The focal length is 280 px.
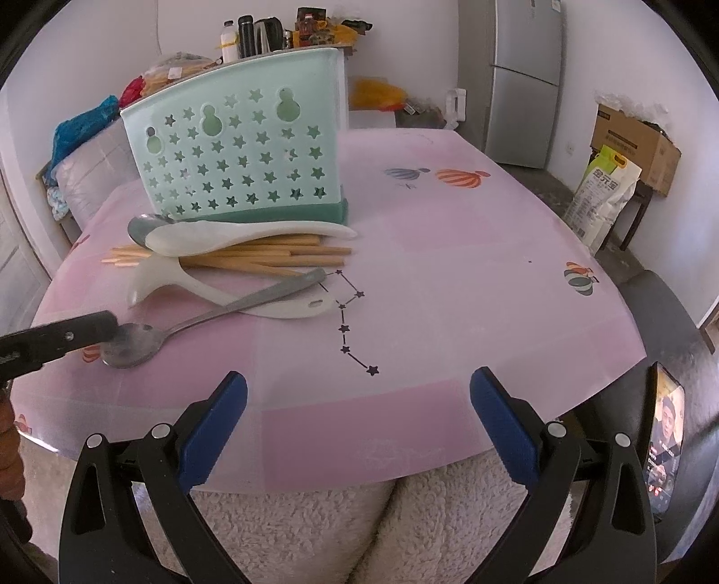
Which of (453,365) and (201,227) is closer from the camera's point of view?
(453,365)

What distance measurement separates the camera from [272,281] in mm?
180

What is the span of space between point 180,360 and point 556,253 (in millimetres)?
301

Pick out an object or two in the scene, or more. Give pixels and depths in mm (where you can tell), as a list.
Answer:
- pink tabletop [449,269]: 185 mm
- white wall [404,40]
- cardboard box [637,143]
- grey fridge [525,81]
- printed sack [602,197]

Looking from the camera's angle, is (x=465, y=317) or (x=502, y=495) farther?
(x=465, y=317)

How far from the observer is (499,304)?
6.33 inches

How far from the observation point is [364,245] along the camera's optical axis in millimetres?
205

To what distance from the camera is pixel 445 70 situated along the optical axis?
1.561 metres

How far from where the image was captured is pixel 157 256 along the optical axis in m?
0.162

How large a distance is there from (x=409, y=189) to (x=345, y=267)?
142mm

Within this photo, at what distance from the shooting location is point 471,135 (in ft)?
5.518

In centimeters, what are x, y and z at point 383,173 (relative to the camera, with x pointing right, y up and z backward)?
(3.2, 14.7, -30.6)

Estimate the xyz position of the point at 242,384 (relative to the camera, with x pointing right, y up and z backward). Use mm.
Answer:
(-49, -38, -108)

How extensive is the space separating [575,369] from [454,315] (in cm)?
8.7

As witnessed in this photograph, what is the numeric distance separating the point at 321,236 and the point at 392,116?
5.990ft

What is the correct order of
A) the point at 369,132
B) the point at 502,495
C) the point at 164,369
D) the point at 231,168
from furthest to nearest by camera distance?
the point at 369,132, the point at 231,168, the point at 164,369, the point at 502,495

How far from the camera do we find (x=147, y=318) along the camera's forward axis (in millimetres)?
159

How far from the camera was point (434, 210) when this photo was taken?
24.4 cm
